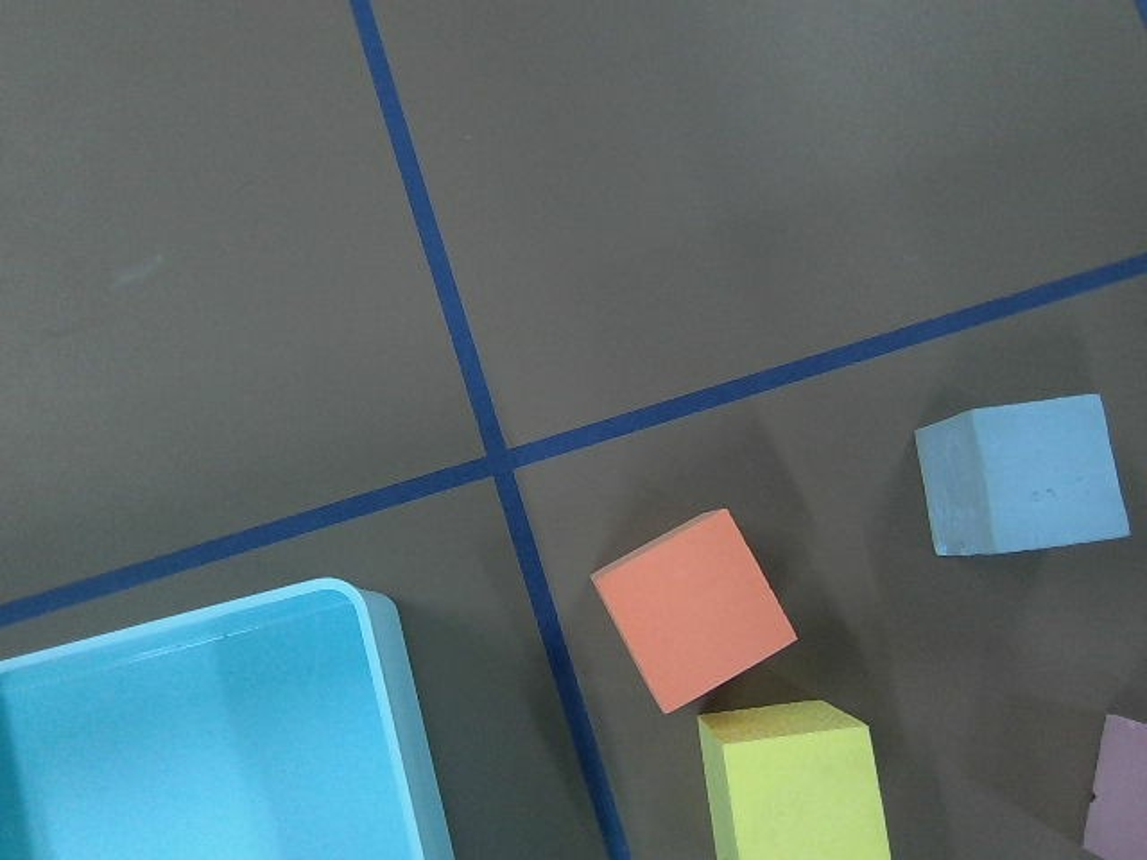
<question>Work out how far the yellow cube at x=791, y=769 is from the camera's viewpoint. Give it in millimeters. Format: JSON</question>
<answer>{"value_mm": 326}</answer>
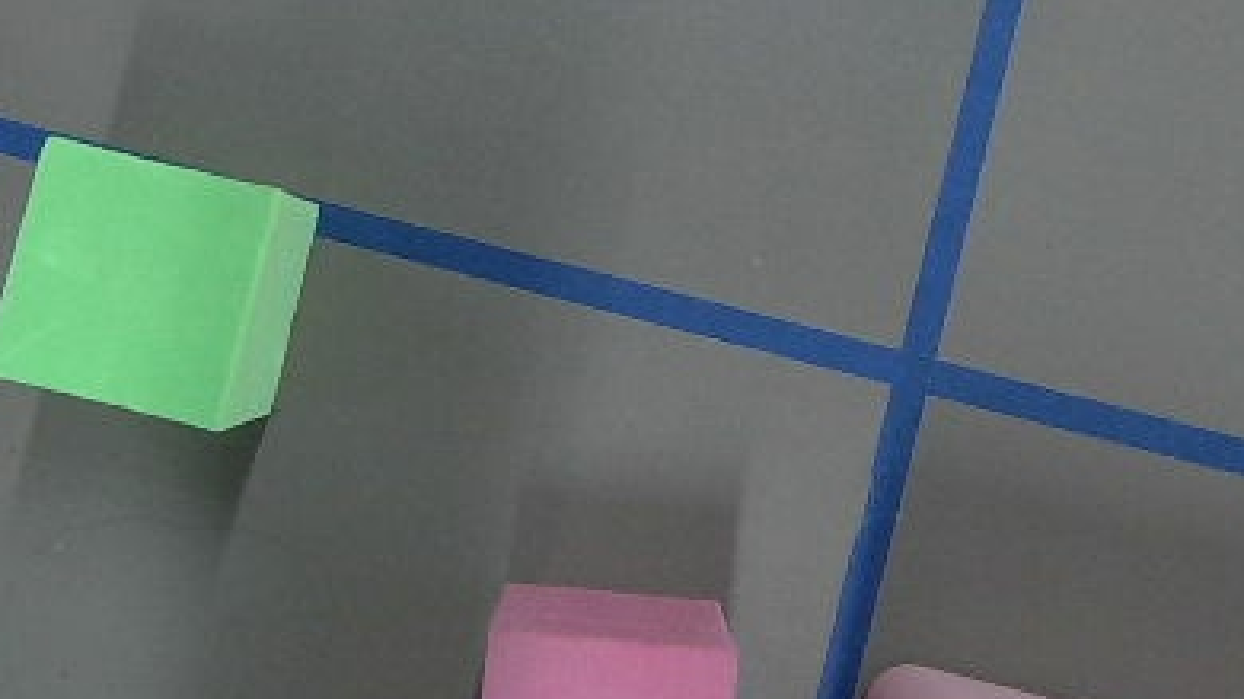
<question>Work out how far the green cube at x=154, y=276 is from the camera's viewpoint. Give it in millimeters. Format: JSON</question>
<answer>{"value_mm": 360}</answer>
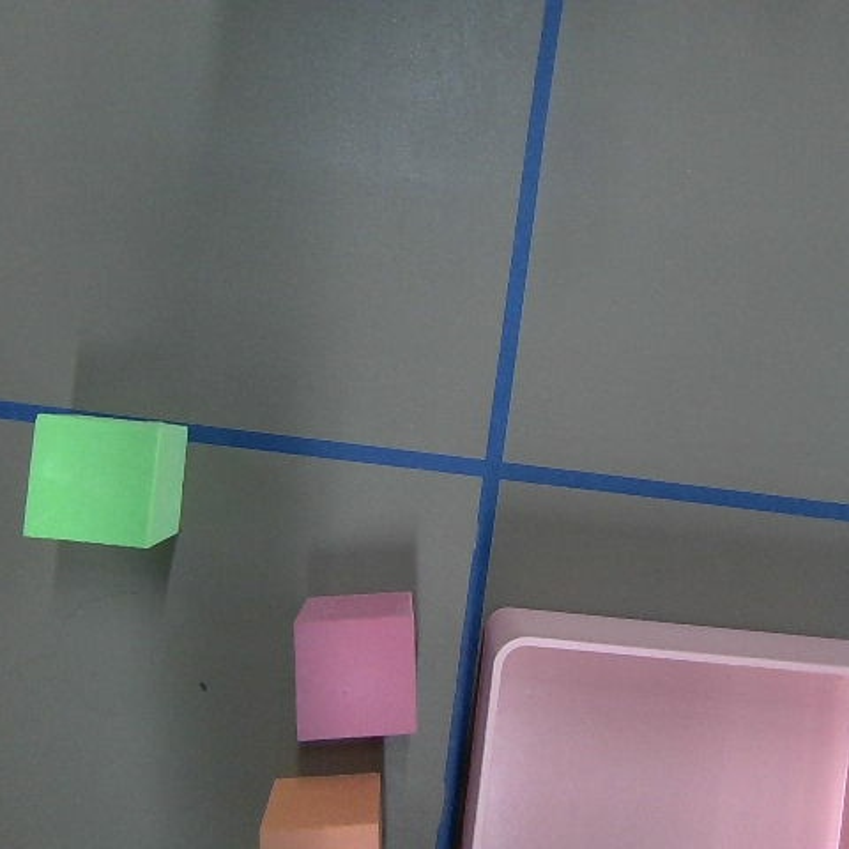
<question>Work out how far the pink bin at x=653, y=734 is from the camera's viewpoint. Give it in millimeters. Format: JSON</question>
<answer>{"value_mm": 475}</answer>
